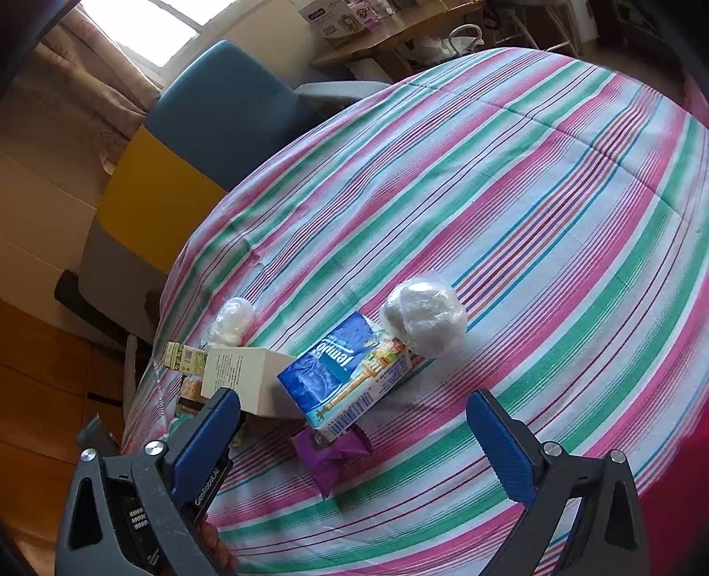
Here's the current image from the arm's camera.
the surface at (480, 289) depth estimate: 6.6 inches.
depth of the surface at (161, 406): 15.5 inches.
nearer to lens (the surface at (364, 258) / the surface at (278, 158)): The surface at (364, 258).
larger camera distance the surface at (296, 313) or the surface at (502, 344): The surface at (296, 313).
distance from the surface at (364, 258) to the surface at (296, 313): 3.3 inches.
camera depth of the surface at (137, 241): 27.5 inches.
